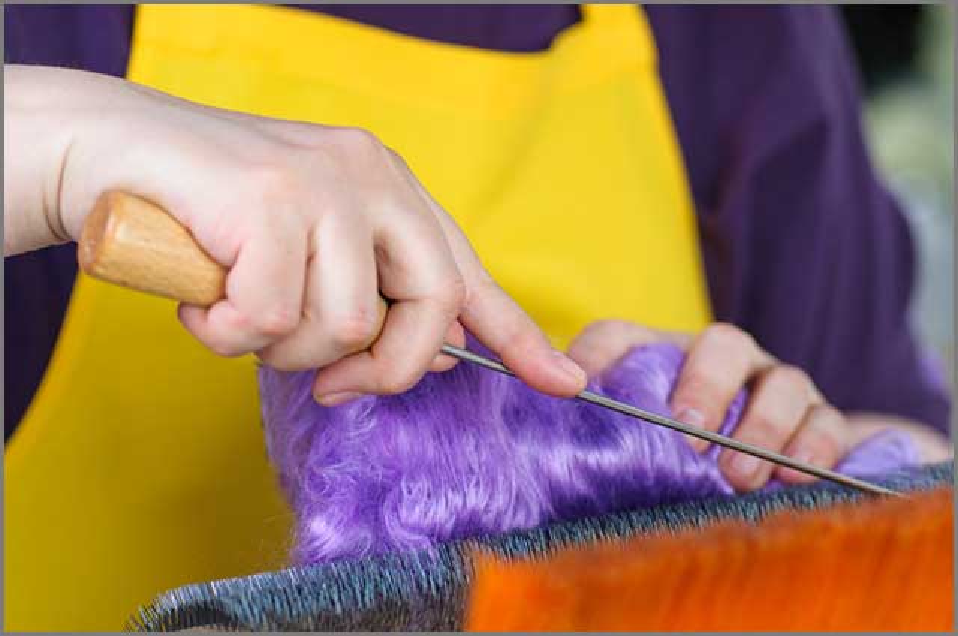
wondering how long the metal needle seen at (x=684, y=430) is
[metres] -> 0.161 metres
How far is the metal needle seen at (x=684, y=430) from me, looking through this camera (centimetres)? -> 60.6 centimetres
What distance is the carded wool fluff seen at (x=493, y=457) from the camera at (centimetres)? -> 59.6 centimetres
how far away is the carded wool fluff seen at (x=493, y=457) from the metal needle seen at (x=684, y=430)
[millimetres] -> 67 millimetres
